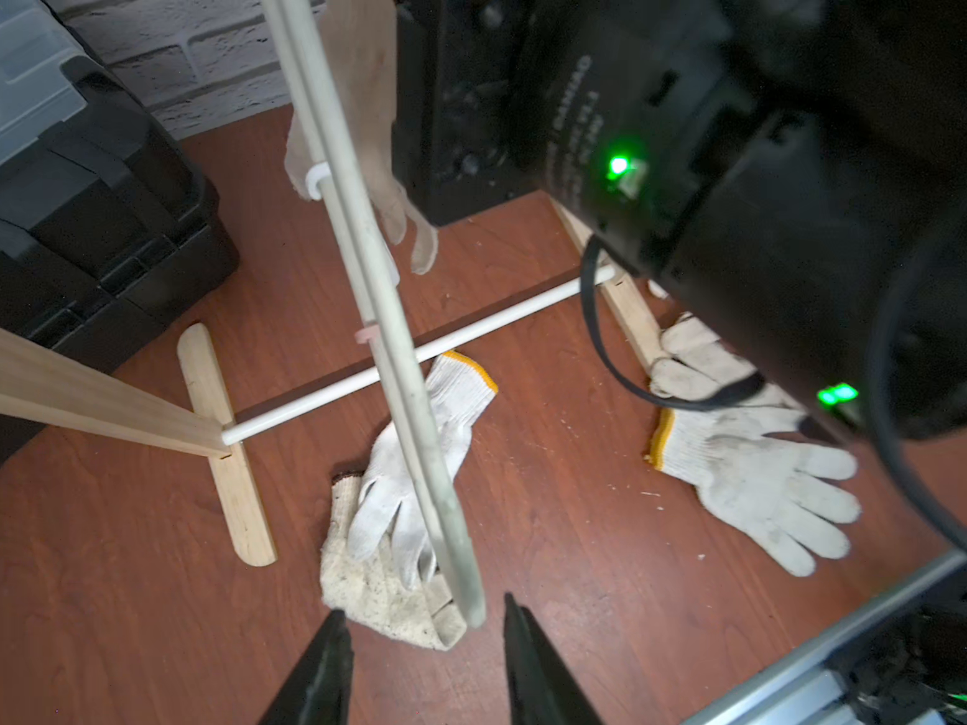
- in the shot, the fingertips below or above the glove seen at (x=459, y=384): below
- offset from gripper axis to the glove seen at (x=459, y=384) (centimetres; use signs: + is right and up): 2.7, -9.7
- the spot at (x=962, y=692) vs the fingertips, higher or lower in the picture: lower
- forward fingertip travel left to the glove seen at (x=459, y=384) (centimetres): 30.5
